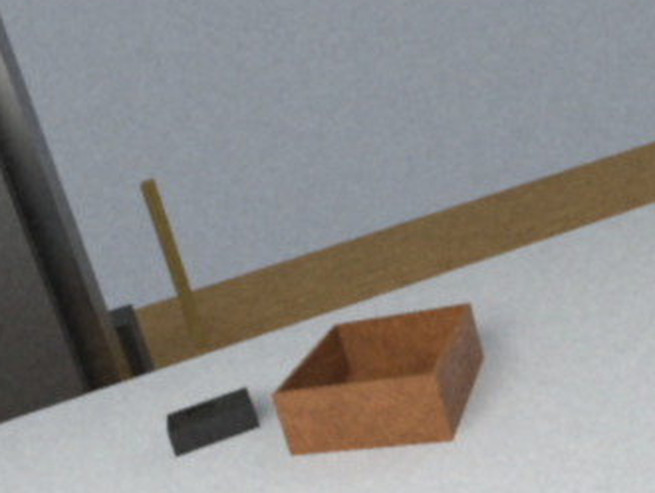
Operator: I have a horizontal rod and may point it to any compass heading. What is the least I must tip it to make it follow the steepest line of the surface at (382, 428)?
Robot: 90 degrees
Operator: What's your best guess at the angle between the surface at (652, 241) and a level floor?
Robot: 0 degrees
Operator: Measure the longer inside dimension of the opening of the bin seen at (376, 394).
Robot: 18.5cm
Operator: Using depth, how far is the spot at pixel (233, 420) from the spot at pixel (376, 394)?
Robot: 21.5cm
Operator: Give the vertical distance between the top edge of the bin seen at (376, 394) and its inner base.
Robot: 6.4cm
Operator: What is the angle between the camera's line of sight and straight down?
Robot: 79 degrees
